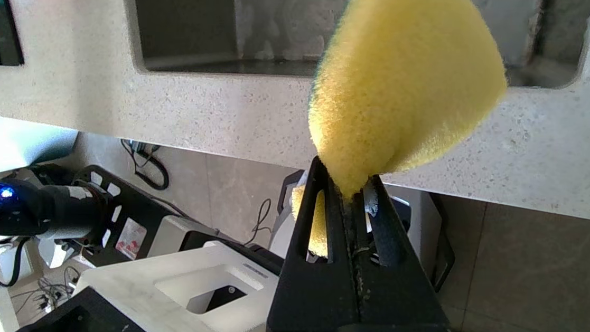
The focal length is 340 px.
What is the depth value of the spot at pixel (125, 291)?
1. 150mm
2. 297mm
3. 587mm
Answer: 2
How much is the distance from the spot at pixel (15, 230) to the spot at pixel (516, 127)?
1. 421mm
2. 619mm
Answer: 2
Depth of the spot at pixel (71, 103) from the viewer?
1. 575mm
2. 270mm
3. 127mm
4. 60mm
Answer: 1
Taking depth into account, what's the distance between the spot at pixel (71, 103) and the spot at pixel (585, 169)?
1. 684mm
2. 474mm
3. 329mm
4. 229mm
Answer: 1
